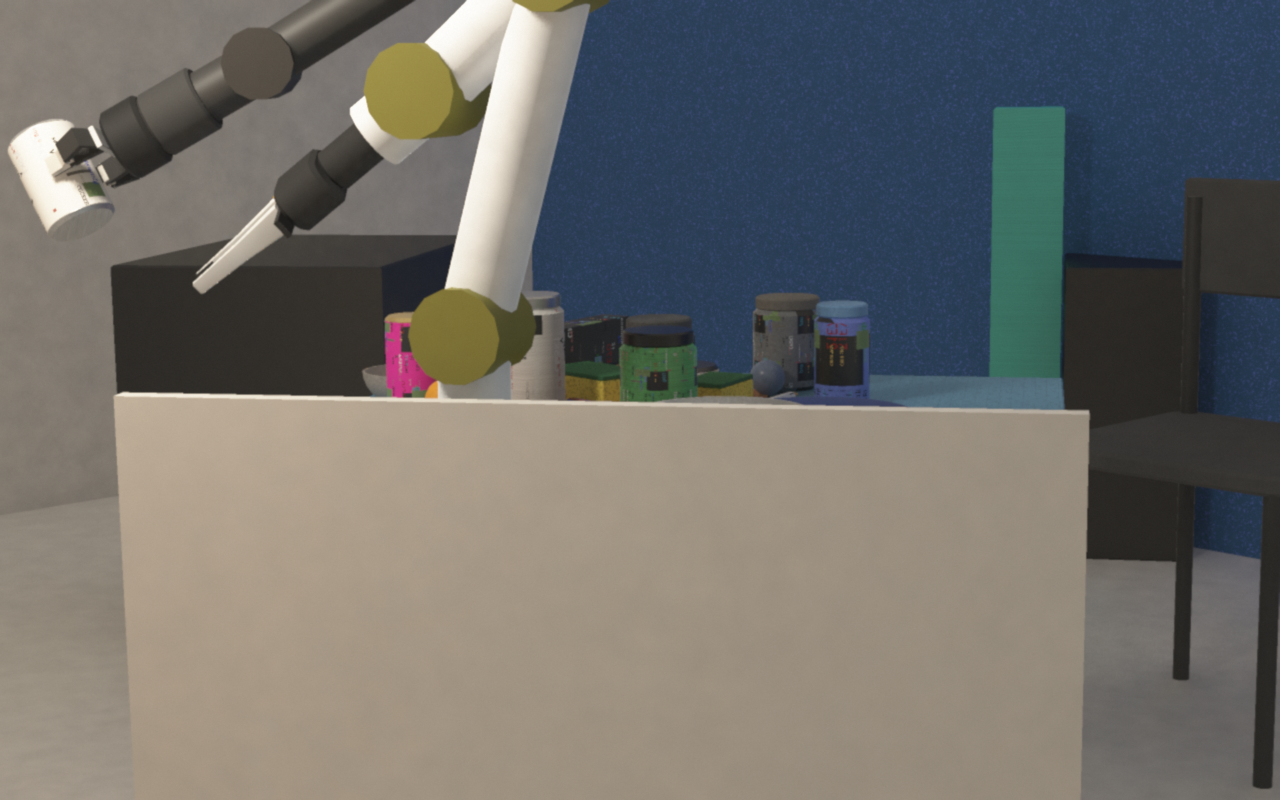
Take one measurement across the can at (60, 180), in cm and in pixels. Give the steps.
Real span ≈ 12.4 cm
Opposite edges: (34, 125), (87, 234)
Apparent span = √((87 - 34)² + (234 - 125)²) = 121 px
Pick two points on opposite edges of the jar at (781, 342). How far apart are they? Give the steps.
Real span ≈ 7.4 cm
Opposite edges: (753, 342), (813, 342)
Apparent span = 813 - 753 = 60 px
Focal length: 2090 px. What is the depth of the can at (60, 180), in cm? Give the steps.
Distance = focal length · real span / apparent span = 2090 · 12.4 / 121 = 214.2 cm
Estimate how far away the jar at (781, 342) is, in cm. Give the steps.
Distance = focal length · real span / apparent span = 2090 · 7.4 / 60 = 257.8 cm
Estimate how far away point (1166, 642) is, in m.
3.792
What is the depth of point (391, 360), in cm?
238.8
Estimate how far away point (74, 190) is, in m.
2.156
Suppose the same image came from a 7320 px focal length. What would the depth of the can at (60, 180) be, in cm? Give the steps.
Distance = focal length · real span / apparent span = 7320 · 12.4 / 121 = 750.1 cm
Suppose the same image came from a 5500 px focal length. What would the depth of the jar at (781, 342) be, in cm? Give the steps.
Distance = focal length · real span / apparent span = 5500 · 7.4 / 60 = 678.3 cm
